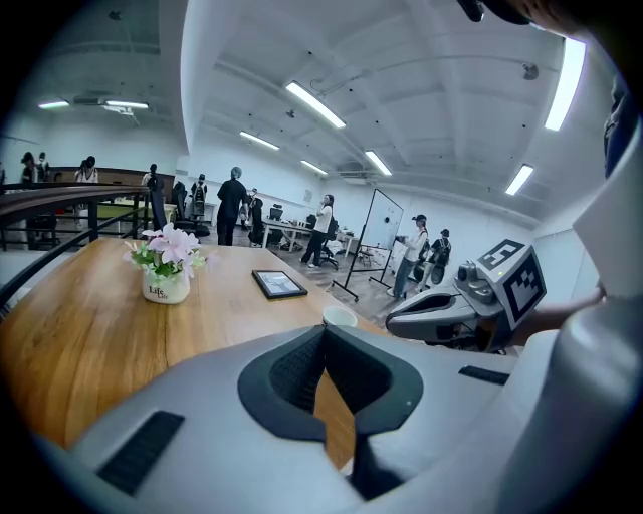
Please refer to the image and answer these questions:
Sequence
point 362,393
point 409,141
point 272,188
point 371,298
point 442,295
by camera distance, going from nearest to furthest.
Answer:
point 362,393 < point 442,295 < point 371,298 < point 409,141 < point 272,188

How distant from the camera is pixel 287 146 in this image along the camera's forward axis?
4.58 metres

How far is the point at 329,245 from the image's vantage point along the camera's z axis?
147.18 inches

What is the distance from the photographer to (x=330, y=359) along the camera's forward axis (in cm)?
9.4

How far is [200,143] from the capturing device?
3414 mm

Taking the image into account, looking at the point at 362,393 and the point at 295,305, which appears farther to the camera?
the point at 295,305

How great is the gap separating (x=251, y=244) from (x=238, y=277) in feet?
9.93

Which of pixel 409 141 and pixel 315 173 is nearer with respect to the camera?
pixel 409 141

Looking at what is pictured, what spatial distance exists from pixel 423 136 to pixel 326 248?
3688 mm

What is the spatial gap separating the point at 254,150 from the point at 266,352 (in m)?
6.44

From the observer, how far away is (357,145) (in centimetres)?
389.6

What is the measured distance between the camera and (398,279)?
2.79 meters

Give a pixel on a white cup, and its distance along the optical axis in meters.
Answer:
[339,316], 0.340 meters

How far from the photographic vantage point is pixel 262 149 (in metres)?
4.75

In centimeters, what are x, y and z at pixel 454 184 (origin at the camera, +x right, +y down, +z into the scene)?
(408.0, -216.8, 352.9)

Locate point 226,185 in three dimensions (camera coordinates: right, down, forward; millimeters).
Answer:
(-1548, -1128, 2103)

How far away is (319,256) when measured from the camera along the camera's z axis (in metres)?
3.52

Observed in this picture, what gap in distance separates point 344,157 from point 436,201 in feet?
11.50
